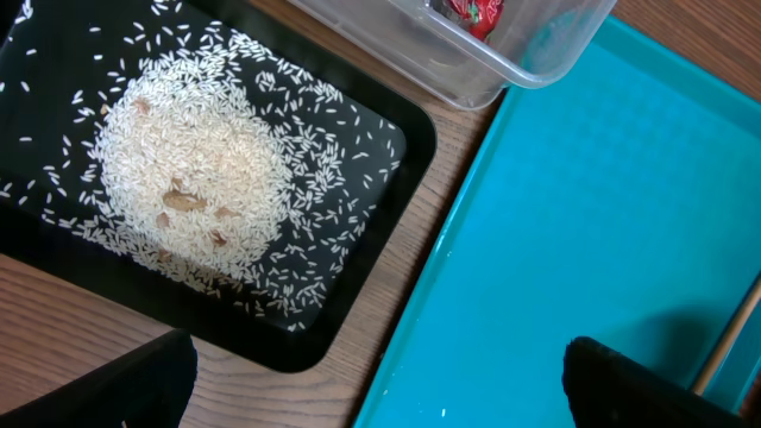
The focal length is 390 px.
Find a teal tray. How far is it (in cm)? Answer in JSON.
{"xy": [598, 241], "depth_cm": 30.0}
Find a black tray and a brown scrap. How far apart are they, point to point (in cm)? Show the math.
Black tray: at (36, 243), depth ≈ 23.5 cm
Brown scrap: at (181, 201), depth ≈ 25.2 cm
Offset in the image plane ≈ 8.6 cm
Depth offset = 25.2 − 23.5 = 1.7 cm
Straight-line distance = √(offset in the image plane² + depth offset²) = √(8.6² + 1.7²) = 8.8 cm
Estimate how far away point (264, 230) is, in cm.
26.3
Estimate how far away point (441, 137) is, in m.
0.276
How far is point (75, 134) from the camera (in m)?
0.240
